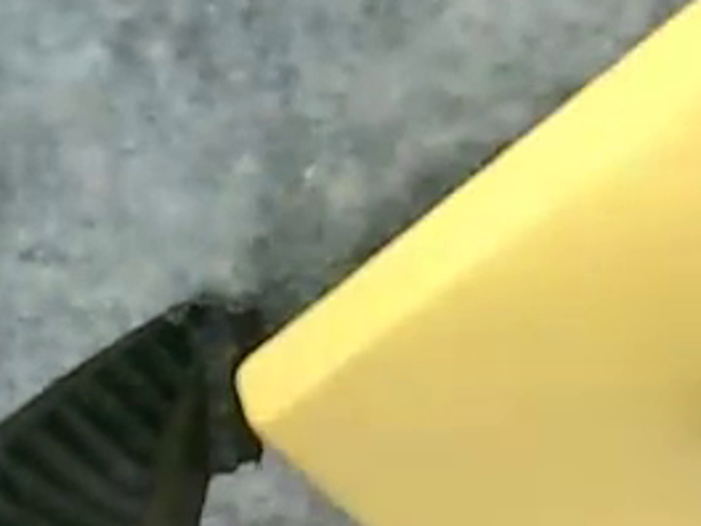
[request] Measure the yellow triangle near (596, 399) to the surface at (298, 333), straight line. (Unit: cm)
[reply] 3.1 cm
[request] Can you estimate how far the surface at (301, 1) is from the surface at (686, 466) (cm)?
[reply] 6.4 cm
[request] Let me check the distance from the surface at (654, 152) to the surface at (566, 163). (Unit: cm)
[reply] 0.8 cm
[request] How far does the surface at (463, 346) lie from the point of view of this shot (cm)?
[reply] 12.0 cm
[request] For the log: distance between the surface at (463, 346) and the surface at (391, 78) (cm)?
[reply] 2.7 cm
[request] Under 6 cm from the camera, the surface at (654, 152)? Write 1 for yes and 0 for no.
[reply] 0
